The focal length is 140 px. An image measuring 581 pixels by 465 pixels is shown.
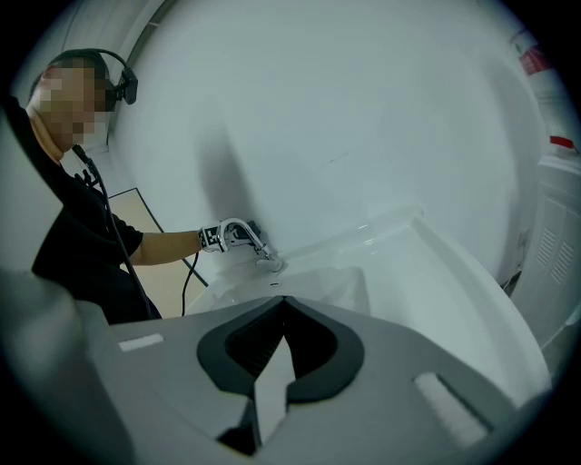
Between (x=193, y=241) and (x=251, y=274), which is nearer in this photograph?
(x=193, y=241)

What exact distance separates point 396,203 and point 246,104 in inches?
21.72

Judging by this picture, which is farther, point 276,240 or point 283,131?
point 276,240

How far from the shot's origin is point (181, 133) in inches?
17.71

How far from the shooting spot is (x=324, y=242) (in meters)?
0.454

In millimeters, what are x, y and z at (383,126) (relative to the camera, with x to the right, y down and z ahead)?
(247, -267, 265)

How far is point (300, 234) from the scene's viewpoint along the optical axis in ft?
1.572

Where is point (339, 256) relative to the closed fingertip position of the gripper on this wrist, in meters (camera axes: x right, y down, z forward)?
(0.160, 0.031, 0.292)

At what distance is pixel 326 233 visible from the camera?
44.5cm

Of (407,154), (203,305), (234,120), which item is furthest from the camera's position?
(203,305)

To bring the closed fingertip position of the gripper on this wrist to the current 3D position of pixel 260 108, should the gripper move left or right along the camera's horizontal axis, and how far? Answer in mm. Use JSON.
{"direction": "left", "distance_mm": 80}

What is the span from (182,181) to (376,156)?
0.799 m

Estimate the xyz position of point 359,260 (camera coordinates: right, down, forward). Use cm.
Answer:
(19.3, 8.5, 34.2)

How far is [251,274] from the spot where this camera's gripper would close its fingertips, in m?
0.530

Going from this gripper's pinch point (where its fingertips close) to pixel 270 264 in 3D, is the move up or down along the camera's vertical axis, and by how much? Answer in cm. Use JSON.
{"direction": "down", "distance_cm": 6.1}

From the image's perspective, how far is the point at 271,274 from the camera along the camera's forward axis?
0.501 metres

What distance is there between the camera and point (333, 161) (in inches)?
13.69

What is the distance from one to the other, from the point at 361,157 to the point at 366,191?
94 millimetres

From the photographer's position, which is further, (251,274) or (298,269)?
(251,274)

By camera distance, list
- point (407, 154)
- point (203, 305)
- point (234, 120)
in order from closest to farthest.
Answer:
point (407, 154), point (234, 120), point (203, 305)

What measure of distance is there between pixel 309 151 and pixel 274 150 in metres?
0.106

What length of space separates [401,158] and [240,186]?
1.703 ft

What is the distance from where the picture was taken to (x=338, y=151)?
13.08 inches

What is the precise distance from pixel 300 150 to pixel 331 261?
33.8cm

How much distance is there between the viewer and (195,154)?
0.473m

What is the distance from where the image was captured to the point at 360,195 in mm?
362

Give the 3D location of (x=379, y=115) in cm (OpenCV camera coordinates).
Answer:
(23.4, -29.4, 25.6)
